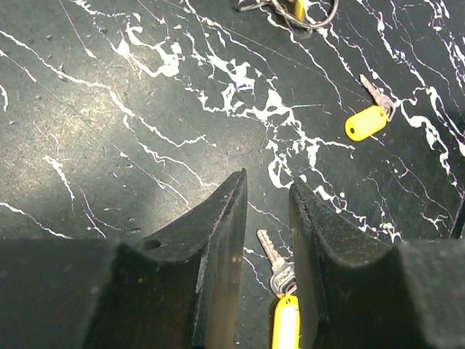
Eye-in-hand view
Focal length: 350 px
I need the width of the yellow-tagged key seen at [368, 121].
22 mm
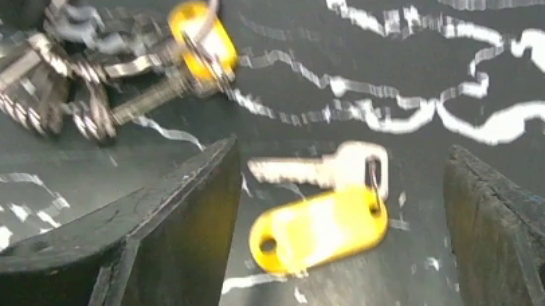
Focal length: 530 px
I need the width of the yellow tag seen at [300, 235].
23 mm
